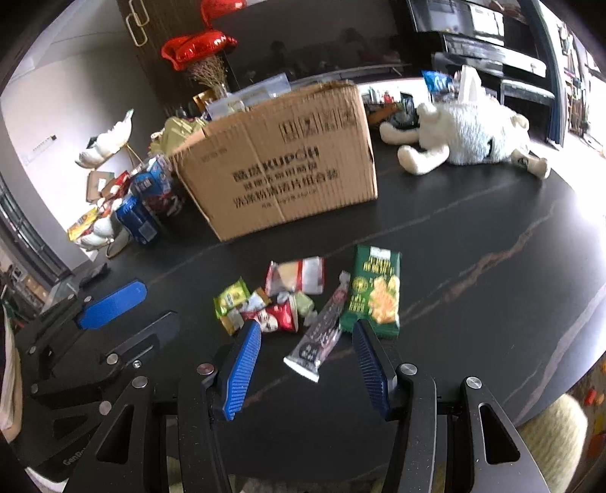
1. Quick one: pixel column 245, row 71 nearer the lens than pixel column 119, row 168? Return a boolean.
True
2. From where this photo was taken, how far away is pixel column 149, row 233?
Roughly 404mm from the viewpoint.
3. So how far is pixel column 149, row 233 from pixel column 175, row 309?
They're about 232mm apart.
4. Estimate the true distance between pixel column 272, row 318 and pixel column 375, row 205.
Roughly 196mm in a straight line.
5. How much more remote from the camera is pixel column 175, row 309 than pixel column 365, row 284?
Around 75mm deeper.
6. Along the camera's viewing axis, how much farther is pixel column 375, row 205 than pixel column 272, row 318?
Estimated 84mm.
